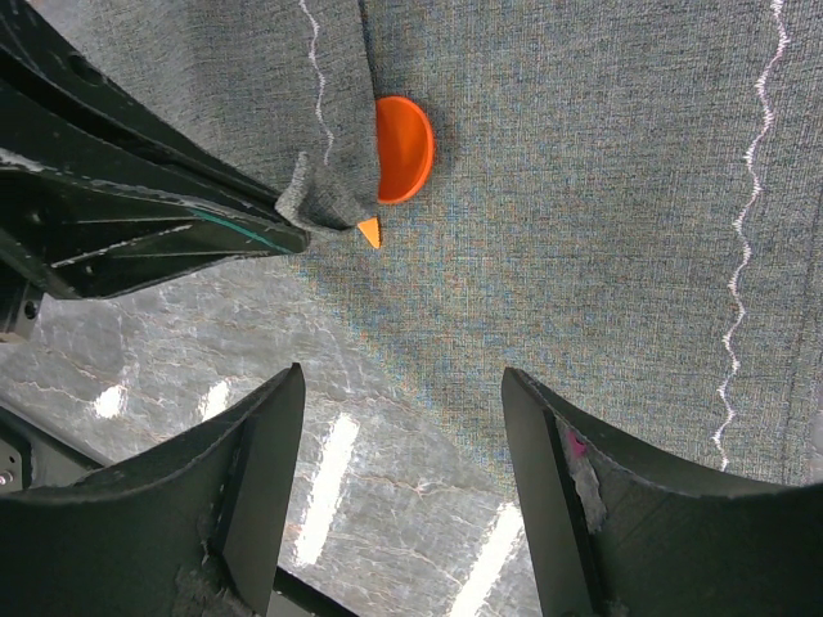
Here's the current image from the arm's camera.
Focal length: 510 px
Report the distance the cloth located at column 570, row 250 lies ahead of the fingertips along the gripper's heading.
The approach depth from the fingertips to the cloth located at column 570, row 250 is about 0.070 m.
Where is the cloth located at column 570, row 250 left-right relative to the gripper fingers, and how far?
To line the gripper up with the cloth located at column 570, row 250, it needs to move 0.068 m right.
